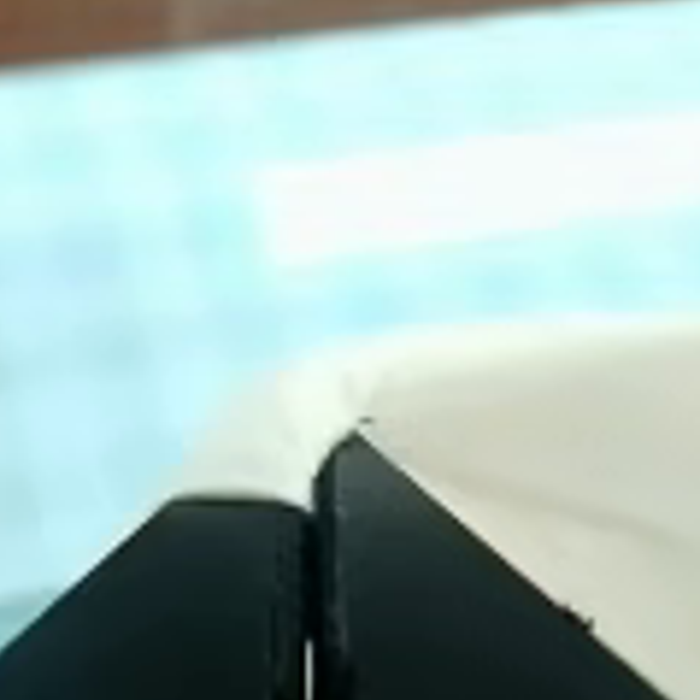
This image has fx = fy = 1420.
Quick one: depth of the point at (697,67)? 101.8 centimetres
What distance separates the point at (197,238) from the point at (85,220)? 6.7 centimetres
what is distance of the point at (226,150) to the camera 89.1 centimetres
Report the depth value at the point at (291,91). 93.3 centimetres
The point at (197,238) — depth? 84.5 centimetres
How far does the camera sit from the point at (520,267)? 87.5 centimetres
Let me know the depth of the point at (85,220). 83.8 centimetres
